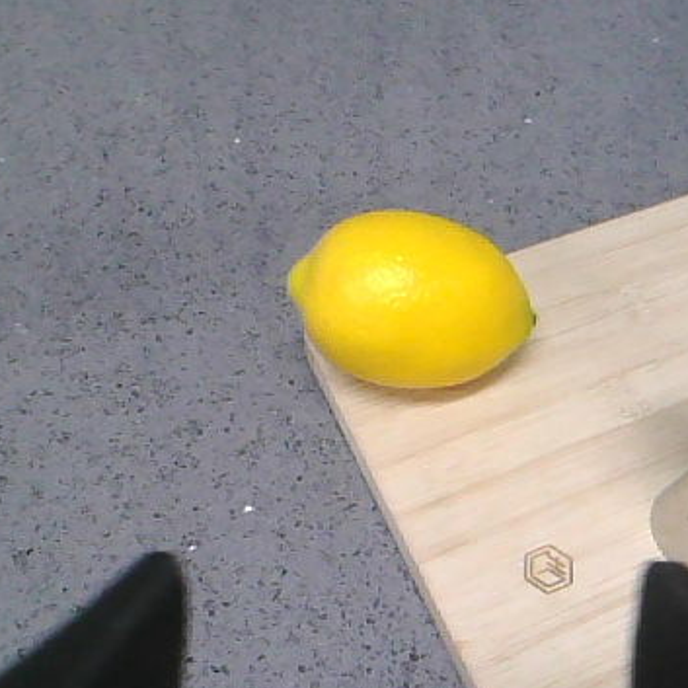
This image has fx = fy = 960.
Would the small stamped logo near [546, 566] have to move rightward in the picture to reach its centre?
no

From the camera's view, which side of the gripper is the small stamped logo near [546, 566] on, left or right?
right

